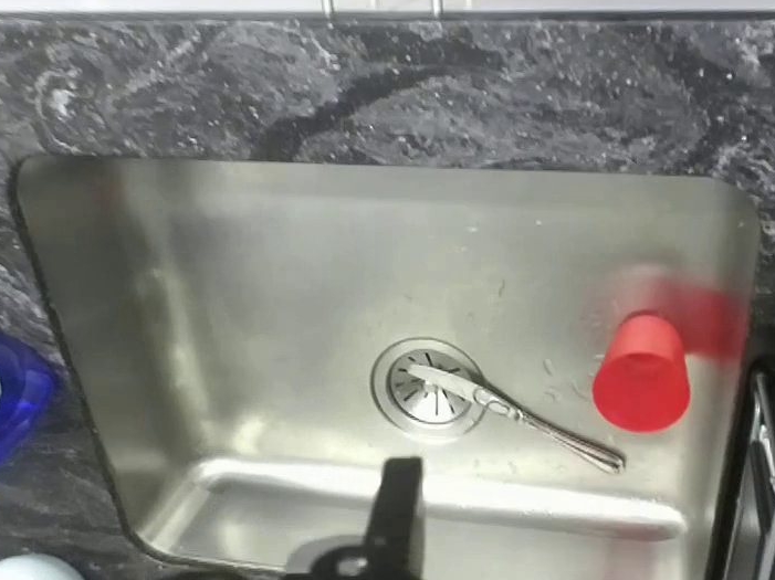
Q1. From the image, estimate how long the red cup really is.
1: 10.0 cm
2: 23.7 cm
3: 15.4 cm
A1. 1

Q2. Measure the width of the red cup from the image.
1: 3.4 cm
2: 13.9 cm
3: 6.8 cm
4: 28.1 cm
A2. 3

